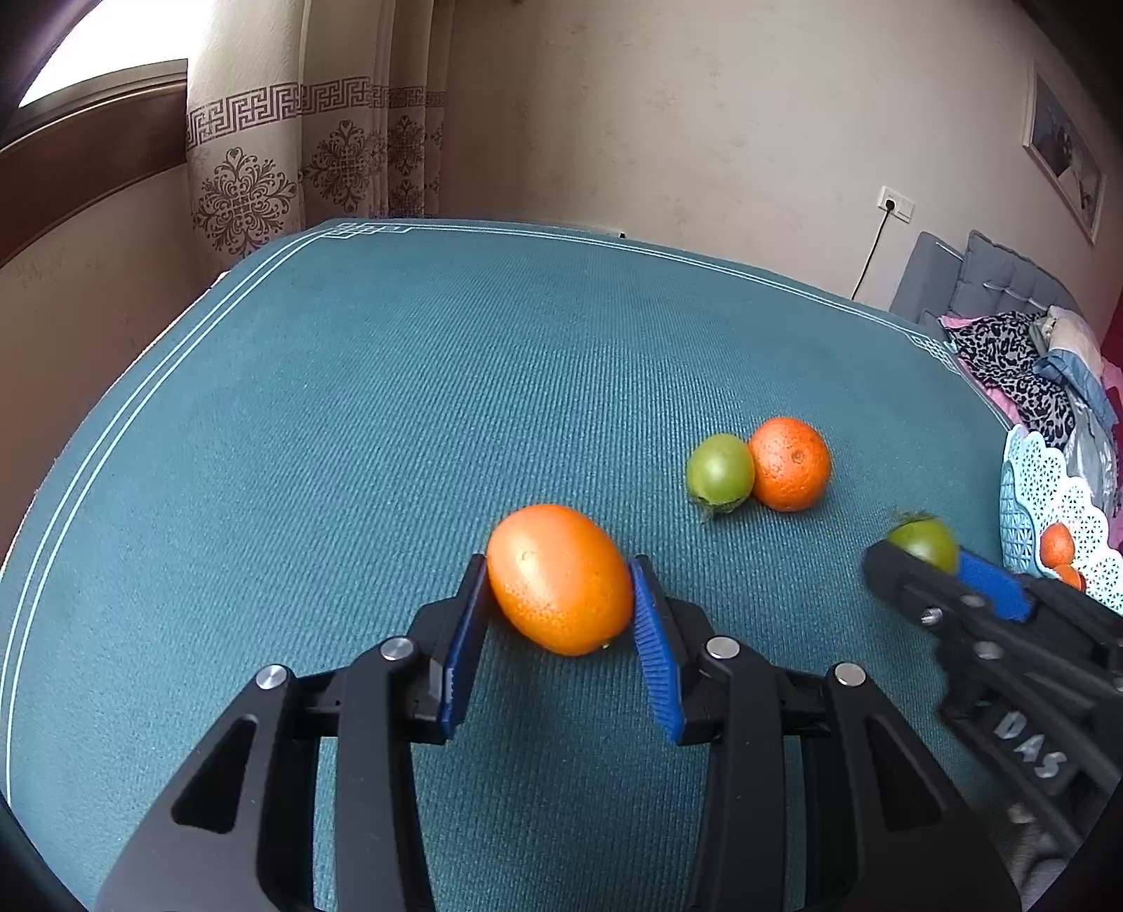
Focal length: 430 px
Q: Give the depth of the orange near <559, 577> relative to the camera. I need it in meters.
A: ~0.101 m.
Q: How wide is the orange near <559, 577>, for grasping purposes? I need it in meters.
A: ~0.033 m.
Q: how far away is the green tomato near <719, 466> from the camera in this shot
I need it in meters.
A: ~0.152 m.
